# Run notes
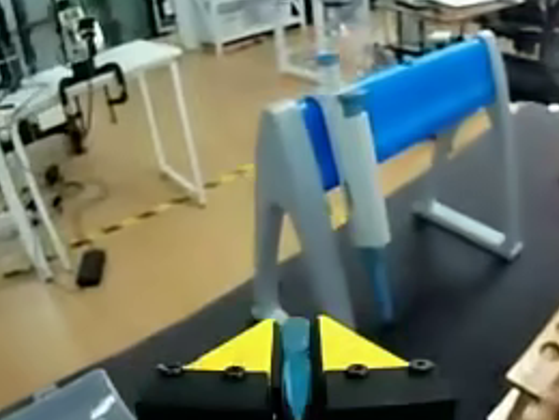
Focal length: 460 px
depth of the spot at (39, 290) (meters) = 1.73
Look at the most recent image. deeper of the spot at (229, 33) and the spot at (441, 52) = spot at (229, 33)
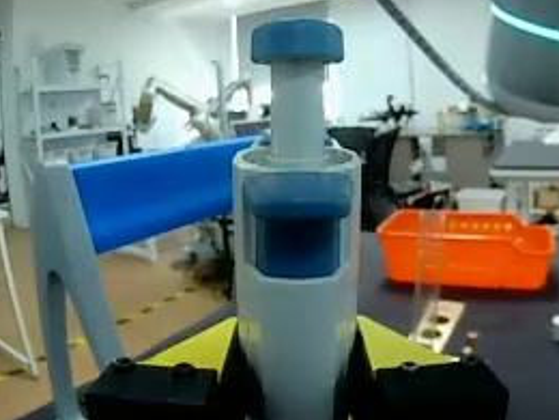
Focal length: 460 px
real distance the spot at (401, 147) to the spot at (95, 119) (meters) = 3.34
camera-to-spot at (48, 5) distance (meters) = 4.29
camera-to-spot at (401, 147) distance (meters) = 4.17
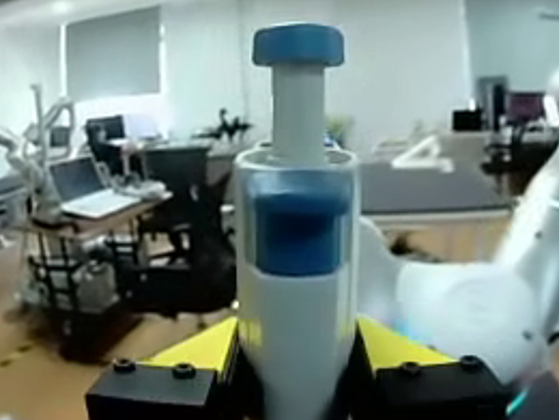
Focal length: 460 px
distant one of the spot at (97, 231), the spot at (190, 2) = spot at (190, 2)
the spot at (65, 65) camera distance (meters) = 5.56
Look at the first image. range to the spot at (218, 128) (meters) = 2.86
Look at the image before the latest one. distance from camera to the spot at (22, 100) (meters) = 4.27
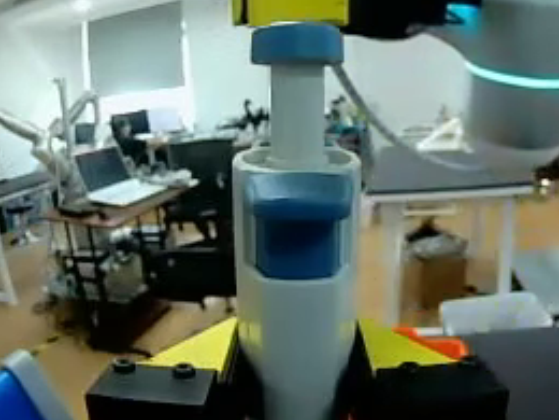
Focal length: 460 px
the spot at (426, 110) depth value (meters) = 4.90
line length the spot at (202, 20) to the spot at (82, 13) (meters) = 1.59
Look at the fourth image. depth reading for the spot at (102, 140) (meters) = 3.07
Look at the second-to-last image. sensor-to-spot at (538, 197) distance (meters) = 0.44
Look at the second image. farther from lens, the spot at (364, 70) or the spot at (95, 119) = spot at (364, 70)
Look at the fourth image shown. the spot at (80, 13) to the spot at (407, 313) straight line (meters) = 5.16
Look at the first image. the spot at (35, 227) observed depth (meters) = 2.10
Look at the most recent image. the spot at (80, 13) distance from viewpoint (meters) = 5.03
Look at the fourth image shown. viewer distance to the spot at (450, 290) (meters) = 2.29
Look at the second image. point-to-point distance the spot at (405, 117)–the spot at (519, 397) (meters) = 4.69
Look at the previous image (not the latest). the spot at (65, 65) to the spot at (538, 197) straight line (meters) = 6.35
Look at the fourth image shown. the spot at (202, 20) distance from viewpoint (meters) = 5.25
